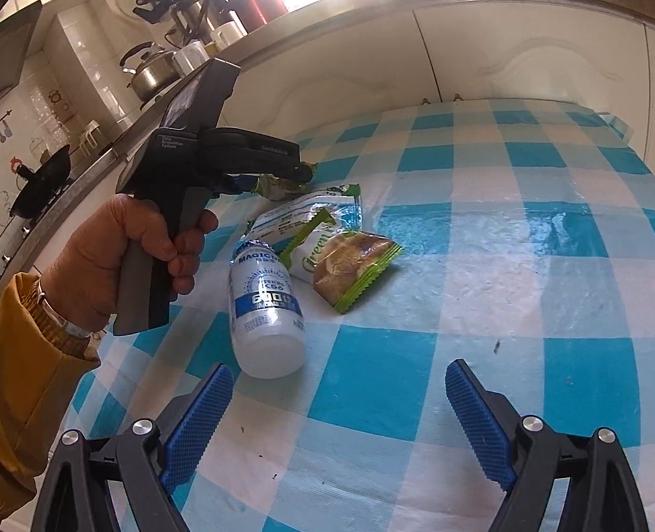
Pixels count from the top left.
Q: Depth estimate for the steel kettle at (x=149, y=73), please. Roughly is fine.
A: about 0.68 m
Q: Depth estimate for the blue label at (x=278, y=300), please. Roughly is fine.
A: about 0.15 m
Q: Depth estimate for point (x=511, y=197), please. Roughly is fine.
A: about 0.19 m
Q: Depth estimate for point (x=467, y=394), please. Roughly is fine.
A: about 0.08 m
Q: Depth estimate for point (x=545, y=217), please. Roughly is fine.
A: about 0.16 m
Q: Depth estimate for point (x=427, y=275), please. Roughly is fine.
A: about 0.17 m
